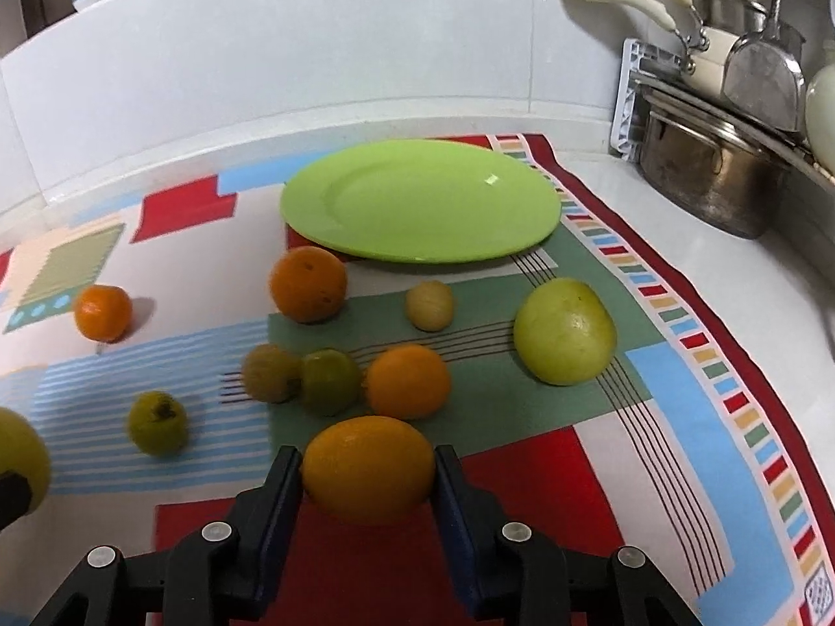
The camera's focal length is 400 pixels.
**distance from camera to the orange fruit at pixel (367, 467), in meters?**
0.102

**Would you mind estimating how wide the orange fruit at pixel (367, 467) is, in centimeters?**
3.7

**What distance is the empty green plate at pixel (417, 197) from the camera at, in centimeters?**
30.7

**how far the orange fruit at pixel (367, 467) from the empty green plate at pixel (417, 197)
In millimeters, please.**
259

